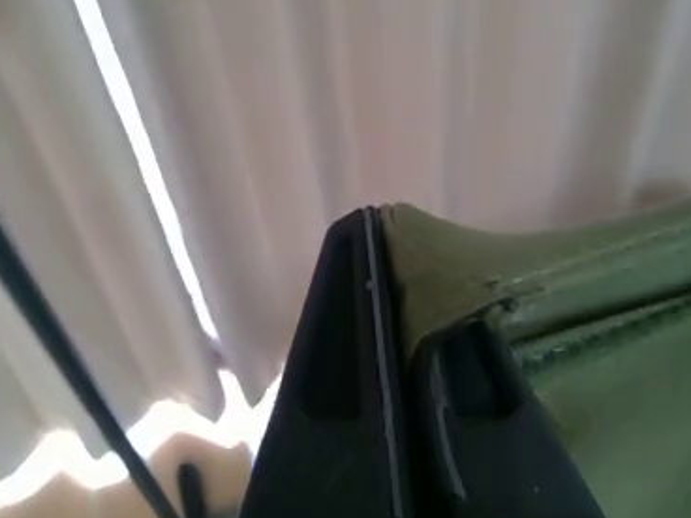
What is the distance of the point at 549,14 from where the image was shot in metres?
0.720

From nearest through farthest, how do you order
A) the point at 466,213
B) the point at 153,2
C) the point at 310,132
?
the point at 153,2 → the point at 310,132 → the point at 466,213

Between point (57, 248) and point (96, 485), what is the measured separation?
42.7 centimetres

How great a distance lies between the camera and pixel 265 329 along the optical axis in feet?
3.043

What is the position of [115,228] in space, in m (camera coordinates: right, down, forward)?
(-0.275, -0.037, 0.723)

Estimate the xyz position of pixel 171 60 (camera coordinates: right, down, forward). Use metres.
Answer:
(-0.177, -0.202, 0.616)

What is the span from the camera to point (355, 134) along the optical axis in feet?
2.478

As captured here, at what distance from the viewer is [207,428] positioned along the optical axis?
986 mm

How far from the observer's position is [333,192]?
0.787m

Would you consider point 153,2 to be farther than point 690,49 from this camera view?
No

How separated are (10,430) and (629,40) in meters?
1.030

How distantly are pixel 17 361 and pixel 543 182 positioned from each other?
0.766m

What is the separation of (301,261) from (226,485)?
0.379 m

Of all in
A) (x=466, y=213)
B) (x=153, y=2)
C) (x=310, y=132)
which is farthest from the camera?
(x=466, y=213)

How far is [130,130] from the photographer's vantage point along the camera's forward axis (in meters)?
0.640

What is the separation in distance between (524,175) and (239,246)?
0.417m

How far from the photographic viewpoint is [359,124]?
748mm

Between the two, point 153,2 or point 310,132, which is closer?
point 153,2

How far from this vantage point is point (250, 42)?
63.3 cm

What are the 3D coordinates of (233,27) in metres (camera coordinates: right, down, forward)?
(-0.115, -0.238, 0.622)

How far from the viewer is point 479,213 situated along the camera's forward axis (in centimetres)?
91.5

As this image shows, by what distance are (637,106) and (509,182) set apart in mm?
207

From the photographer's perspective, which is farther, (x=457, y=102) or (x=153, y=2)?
(x=457, y=102)
